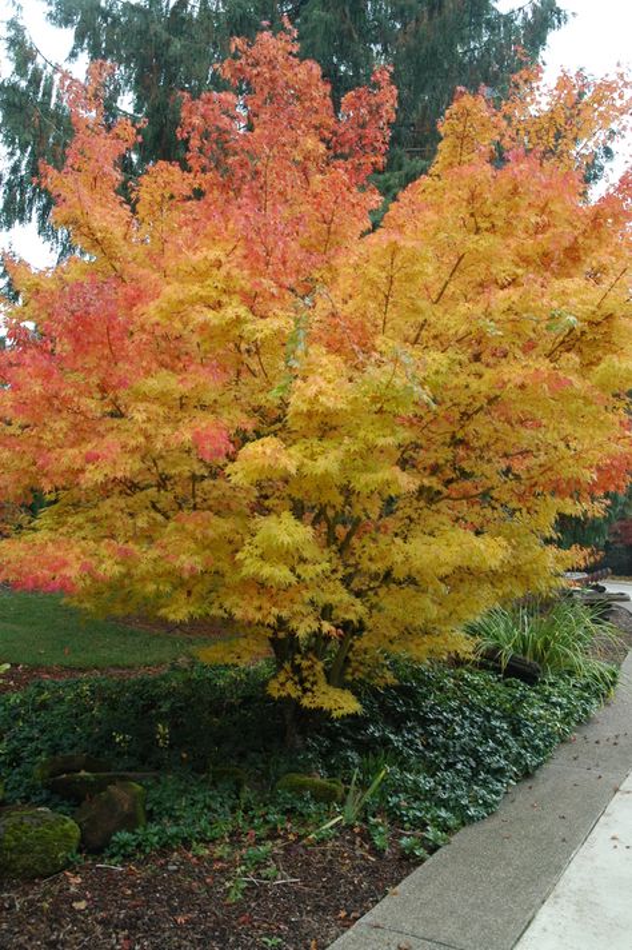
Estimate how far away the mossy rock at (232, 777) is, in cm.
555.5
